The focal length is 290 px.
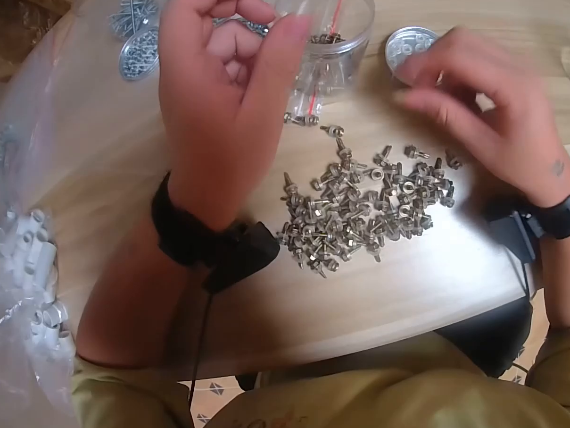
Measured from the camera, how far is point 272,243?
22.8cm

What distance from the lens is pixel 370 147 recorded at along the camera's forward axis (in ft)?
0.80

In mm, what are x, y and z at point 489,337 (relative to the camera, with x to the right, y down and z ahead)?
(286, 174, 309)

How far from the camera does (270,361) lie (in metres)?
0.29

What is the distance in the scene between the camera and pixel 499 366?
1.042 feet

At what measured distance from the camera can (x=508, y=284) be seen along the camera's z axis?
0.752ft

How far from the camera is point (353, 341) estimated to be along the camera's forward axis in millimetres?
266

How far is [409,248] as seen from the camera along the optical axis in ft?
0.81

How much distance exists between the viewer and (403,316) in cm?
25.4

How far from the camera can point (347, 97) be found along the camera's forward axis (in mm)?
240
